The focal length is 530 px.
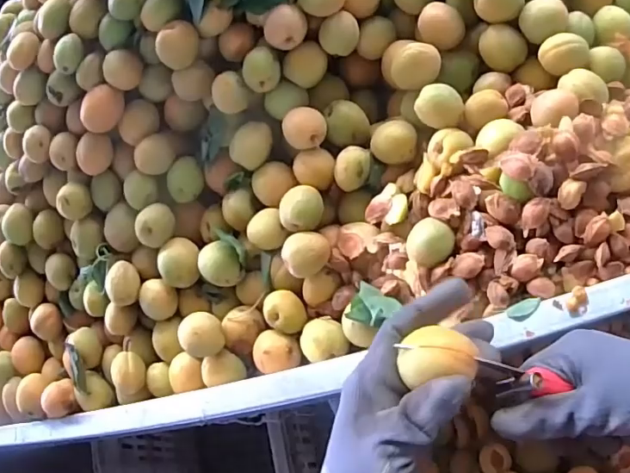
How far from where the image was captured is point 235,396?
0.426m

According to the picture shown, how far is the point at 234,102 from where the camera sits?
45.7 cm

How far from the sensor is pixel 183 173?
1.640 ft

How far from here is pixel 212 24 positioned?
440 mm

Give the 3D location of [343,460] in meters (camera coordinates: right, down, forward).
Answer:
(0.009, 0.120, 0.270)

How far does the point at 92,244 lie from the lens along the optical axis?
1.678 ft

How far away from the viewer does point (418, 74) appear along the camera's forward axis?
1.354 feet

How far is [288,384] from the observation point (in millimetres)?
412

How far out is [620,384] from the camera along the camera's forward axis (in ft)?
0.798

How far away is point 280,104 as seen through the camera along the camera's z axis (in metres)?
0.474

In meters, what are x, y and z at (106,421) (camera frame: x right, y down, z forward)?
(-0.222, 0.178, 0.485)

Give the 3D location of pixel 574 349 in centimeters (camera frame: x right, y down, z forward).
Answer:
(14.5, 6.6, 27.2)
